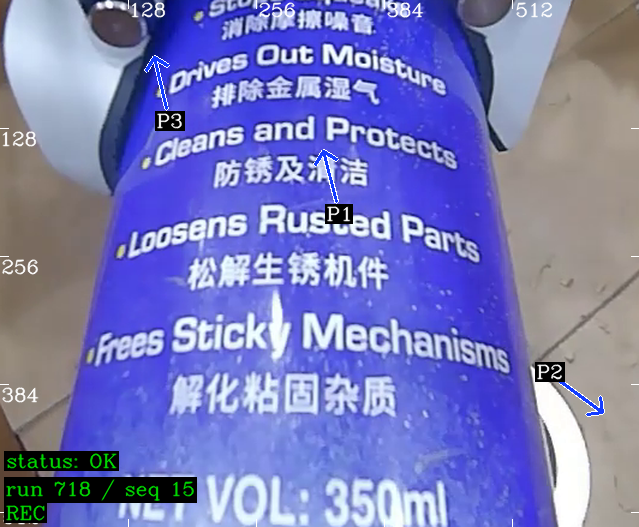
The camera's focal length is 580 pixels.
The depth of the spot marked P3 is 8.7 centimeters.
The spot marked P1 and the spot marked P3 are 3.6 centimeters apart.
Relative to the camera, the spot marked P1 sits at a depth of 7.1 centimeters.
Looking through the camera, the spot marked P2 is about 15.1 centimeters away.
